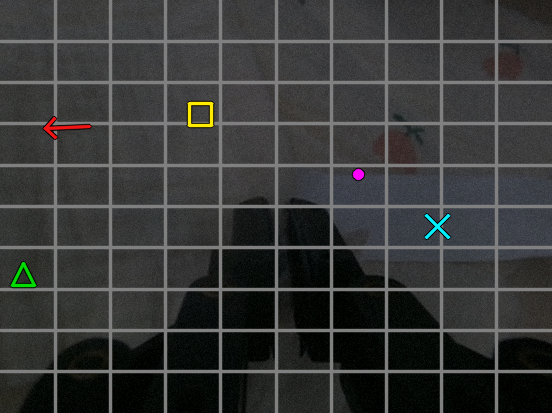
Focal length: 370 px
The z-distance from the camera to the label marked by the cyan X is 11.2 centimetres.
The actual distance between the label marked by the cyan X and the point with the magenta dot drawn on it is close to 2.7 centimetres.
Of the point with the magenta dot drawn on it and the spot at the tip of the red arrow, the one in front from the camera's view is the spot at the tip of the red arrow.
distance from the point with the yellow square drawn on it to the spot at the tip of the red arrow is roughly 4.4 centimetres
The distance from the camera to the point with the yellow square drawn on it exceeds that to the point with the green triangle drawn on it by 3.5 centimetres.
